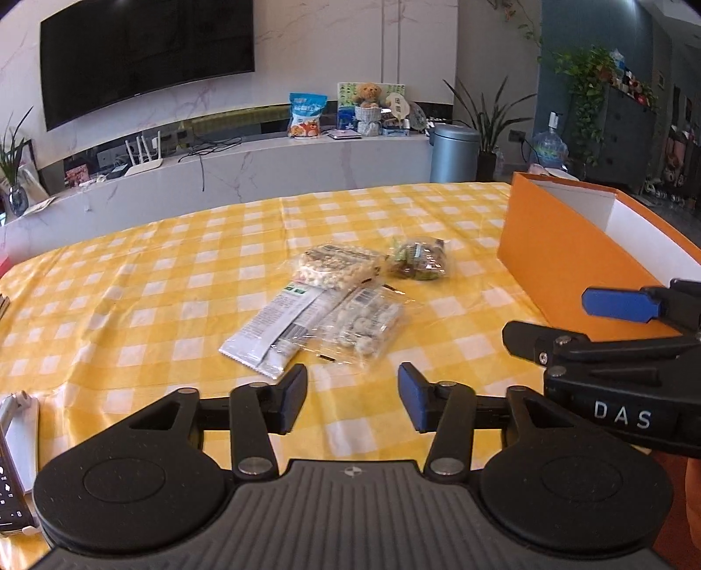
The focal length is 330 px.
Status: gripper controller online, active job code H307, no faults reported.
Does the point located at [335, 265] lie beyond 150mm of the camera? Yes
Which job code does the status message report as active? Job code H307
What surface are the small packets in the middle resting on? They are resting on a table covered with a yellow and white checked cloth.
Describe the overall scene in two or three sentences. A black gripper reaches over a table where several small clear and silver packets lie grouped together, with an open box at the right. Behind the table are a long ledge with assorted items, a dark screen on a pale marbled wall, and some green plants.
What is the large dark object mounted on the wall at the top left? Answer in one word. Television
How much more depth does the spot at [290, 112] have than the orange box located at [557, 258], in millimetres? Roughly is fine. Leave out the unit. 1242
